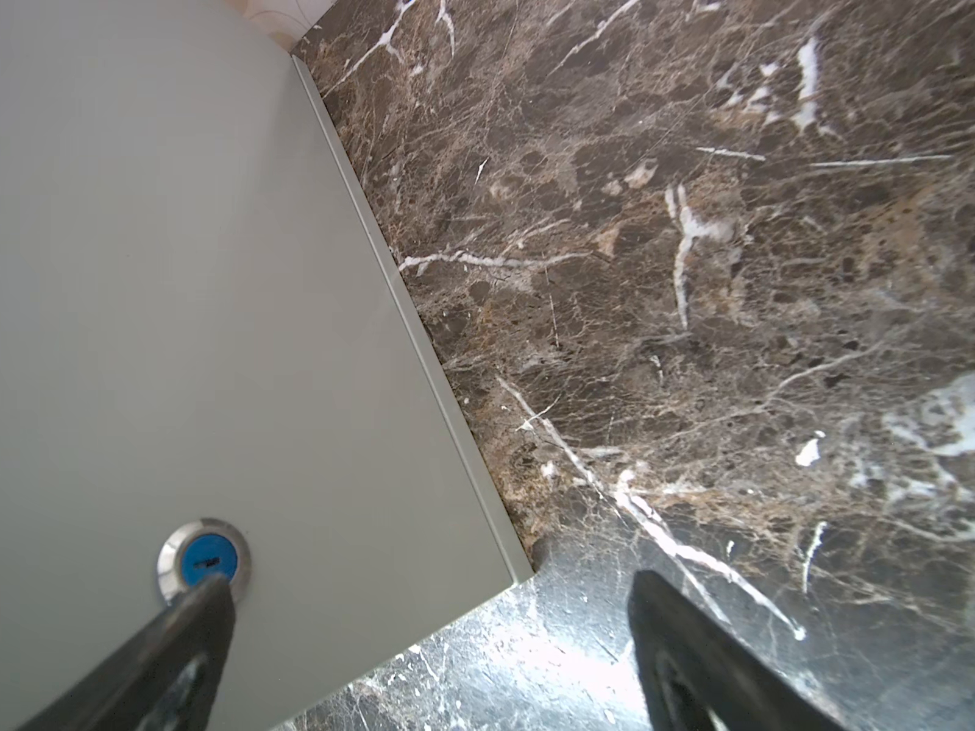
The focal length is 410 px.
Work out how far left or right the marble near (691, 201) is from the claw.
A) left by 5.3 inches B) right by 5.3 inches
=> B)
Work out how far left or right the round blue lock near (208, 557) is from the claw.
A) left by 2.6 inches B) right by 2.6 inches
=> A)
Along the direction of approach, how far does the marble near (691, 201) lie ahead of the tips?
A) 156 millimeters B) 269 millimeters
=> A)
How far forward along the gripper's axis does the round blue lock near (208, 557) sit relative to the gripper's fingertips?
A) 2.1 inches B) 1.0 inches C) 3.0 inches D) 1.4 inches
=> B)
